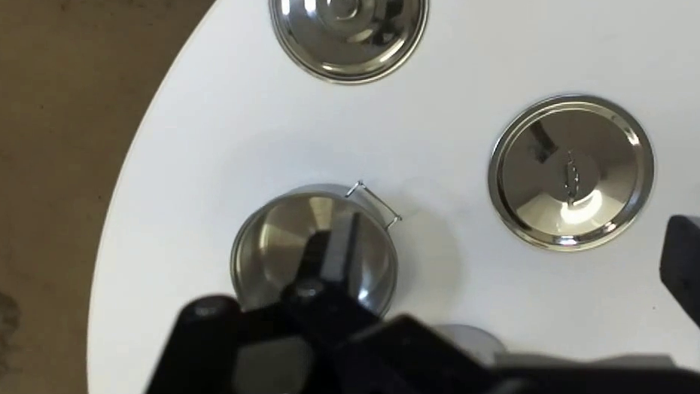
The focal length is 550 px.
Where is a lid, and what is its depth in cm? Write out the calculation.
Location: (571, 165)
Edge pixels: (521, 238), (619, 108)
Size in pixels = sqrt((619 - 521)^2 + (238 - 108)^2) = 163 px
True size ≈ 10.0 cm
Depth = focal length * true size / size in pixels = 550 * 10.0 / 163 = 33.7 cm
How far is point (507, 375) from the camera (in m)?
0.093
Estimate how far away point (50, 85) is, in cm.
115.6
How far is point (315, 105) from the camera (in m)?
0.344
